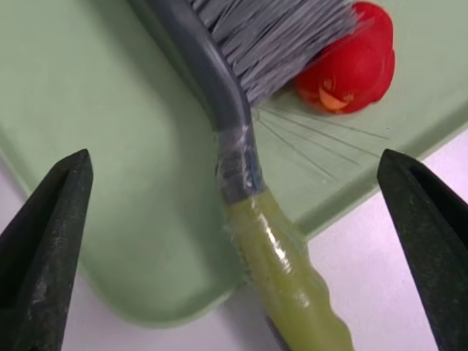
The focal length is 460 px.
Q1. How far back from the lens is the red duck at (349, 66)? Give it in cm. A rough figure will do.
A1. That's 19 cm.

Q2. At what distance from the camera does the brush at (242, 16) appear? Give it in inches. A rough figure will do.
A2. Roughly 8 in.

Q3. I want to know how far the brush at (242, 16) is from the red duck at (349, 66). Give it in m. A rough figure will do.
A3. About 0.05 m, straight-line.

